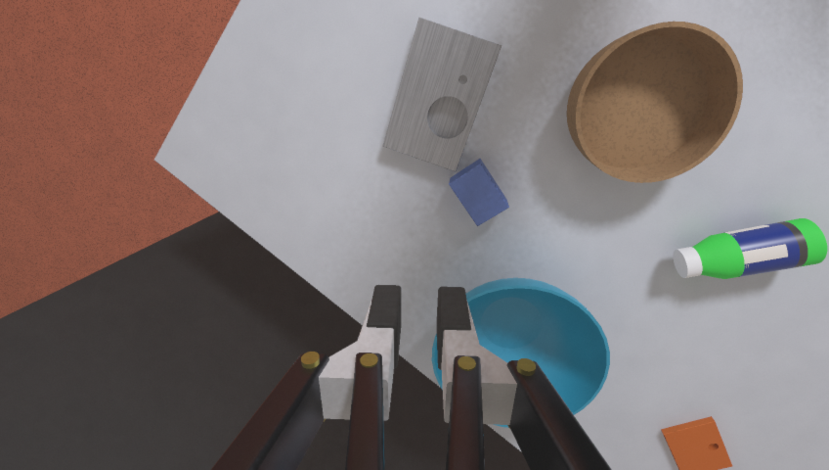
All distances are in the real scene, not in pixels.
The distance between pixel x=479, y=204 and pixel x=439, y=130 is 8.7 cm.
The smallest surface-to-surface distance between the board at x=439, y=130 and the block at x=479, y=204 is 0.4 cm.
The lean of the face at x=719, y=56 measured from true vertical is 1 degree.
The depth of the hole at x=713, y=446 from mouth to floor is 0.7 cm.
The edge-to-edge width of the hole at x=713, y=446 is 1.2 cm.
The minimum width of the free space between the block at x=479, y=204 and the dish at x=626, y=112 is 8.3 cm.
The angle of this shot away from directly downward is 22 degrees.
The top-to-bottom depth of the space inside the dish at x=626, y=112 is 4.0 cm.
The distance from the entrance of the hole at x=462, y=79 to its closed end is 0.5 cm.
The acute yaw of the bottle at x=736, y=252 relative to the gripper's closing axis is 17 degrees.
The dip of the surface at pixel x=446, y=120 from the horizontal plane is 0 degrees.
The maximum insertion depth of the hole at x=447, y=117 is 1.4 cm.
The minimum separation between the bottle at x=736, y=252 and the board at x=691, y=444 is 21.0 cm.
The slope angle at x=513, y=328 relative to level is 0 degrees.
